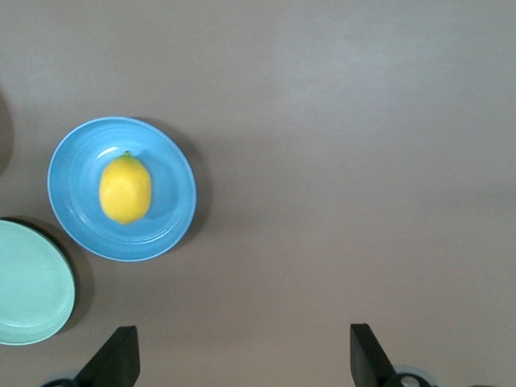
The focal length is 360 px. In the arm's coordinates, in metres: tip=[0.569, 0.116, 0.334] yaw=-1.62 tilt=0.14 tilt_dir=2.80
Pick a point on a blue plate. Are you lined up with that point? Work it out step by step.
Blue plate: at (170, 215)
Where the gripper would land: (268, 181)
Offset right in the image: about -0.135 m
Offset up in the image: about -0.046 m
Image right, in the arm's axes = (cos(yaw), sin(yaw)) = (cos(-1.62), sin(-1.62)) = (-0.049, -0.999)
Image up, in the arm's axes = (-sin(yaw), cos(yaw)) = (0.999, -0.049)
Move = offset right * image right + offset up * image up = -0.135 * (-0.049, -0.999) + (-0.046) * (0.999, -0.049) = (-0.039, 0.137) m
New position = tip + move = (0.569, 0.116) + (-0.039, 0.137) = (0.530, 0.253) m
Length of the move = sqrt((-0.039)^2 + 0.137^2) = 0.142 m
Lined up (within 0.02 m)? 0.142 >= 0.02, so no
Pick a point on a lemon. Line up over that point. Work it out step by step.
Lemon: at (124, 189)
Where the gripper would land: (268, 181)
Offset right in the image: about -0.174 m
Offset up in the image: about 0.003 m
Image right, in the arm's axes = (cos(yaw), sin(yaw)) = (cos(-1.62), sin(-1.62)) = (-0.049, -0.999)
Image up, in the arm's axes = (-sin(yaw), cos(yaw)) = (0.999, -0.049)
Move = offset right * image right + offset up * image up = -0.174 * (-0.049, -0.999) + 0.003 * (0.999, -0.049) = (0.012, 0.174) m
New position = tip + move = (0.569, 0.116) + (0.012, 0.174) = (0.581, 0.290) m
Length of the move = sqrt(0.012^2 + 0.174^2) = 0.174 m
Lined up before moving (within 0.02 m)? 0.174 >= 0.02, so no
